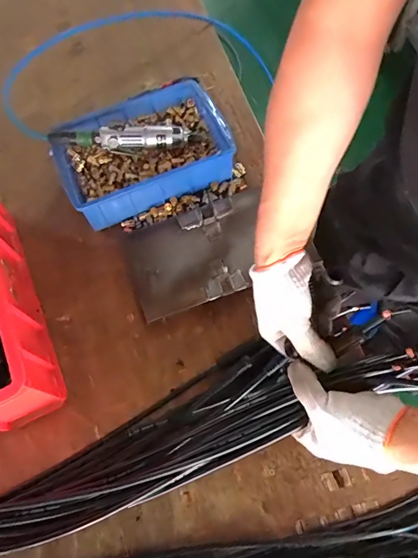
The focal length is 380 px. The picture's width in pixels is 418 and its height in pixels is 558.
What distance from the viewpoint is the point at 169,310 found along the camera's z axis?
0.609 meters

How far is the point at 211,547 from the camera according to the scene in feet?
1.497

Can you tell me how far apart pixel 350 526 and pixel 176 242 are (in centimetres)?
47.1

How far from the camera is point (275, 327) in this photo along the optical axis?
451 millimetres

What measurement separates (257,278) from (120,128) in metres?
0.405

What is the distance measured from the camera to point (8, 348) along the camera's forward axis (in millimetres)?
483

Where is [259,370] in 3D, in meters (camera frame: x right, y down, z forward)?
(0.069, 0.127, 0.533)

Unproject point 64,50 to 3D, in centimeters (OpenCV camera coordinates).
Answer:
(-32.5, -51.4, 86.2)

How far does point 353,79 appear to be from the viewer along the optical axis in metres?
0.352

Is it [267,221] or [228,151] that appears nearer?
[267,221]

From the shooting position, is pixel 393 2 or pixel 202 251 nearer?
pixel 393 2

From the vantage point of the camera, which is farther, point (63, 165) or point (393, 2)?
point (63, 165)

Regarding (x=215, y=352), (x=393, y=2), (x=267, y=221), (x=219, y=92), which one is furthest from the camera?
(x=219, y=92)

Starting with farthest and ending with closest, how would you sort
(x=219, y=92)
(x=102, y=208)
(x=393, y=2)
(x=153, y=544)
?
(x=219, y=92) > (x=102, y=208) > (x=153, y=544) > (x=393, y=2)

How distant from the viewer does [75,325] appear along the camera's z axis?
617 mm

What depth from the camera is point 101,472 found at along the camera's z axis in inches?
19.70

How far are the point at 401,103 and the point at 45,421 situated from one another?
619 mm

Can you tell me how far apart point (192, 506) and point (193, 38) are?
3.148ft

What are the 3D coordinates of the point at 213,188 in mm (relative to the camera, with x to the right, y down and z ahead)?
(8, -166, 702)

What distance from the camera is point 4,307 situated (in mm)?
544

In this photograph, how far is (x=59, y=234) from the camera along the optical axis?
69.7 cm

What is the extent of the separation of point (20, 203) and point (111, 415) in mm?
437

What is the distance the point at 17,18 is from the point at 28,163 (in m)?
0.465
